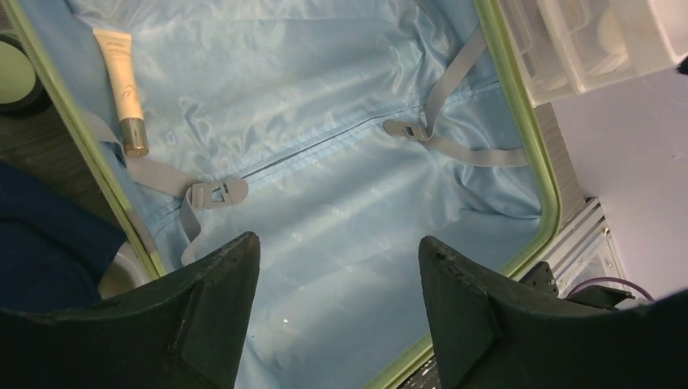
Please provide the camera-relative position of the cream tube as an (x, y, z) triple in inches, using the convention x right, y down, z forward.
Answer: (-8.2, -5.5, 12.3)
